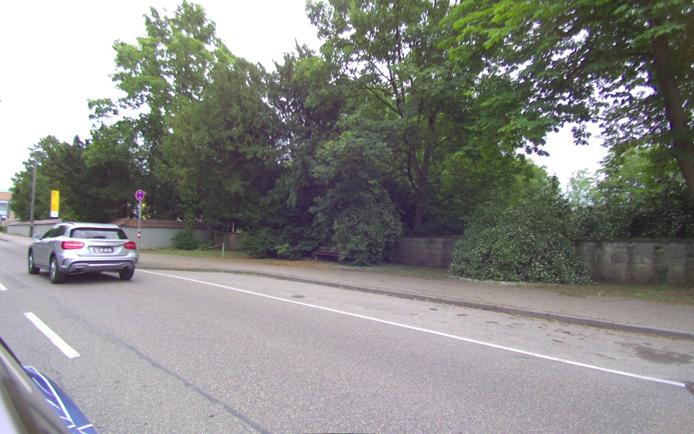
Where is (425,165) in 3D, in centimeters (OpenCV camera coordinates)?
(387, -224, 1667)

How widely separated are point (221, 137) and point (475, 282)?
1185cm

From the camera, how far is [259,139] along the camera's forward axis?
17.5 metres

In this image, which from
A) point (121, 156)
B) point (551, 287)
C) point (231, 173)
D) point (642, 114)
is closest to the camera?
point (551, 287)

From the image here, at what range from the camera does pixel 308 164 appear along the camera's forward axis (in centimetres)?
1454

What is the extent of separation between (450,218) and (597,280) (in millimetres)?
5778

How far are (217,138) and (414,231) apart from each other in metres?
9.58

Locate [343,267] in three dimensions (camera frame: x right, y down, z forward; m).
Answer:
(0.06, 2.05, 14.66)

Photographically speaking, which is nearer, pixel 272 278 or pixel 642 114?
pixel 272 278

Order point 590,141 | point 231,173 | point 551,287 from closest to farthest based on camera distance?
point 551,287 → point 590,141 → point 231,173

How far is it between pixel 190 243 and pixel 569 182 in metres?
79.6

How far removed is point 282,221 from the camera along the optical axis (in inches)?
697

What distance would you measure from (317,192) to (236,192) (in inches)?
195

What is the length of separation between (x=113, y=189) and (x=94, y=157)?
7.05 ft

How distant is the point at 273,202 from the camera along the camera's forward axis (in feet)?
58.3

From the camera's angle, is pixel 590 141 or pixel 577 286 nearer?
pixel 577 286

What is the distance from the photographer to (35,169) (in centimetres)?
4157

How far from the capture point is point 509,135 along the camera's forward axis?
43.7ft

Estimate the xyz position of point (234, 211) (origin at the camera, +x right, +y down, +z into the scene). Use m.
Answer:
(-5.70, -0.24, 19.13)

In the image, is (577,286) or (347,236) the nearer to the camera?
(577,286)

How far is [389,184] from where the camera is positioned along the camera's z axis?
56.3 ft

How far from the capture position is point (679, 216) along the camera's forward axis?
431 inches

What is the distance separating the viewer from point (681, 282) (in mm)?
10280
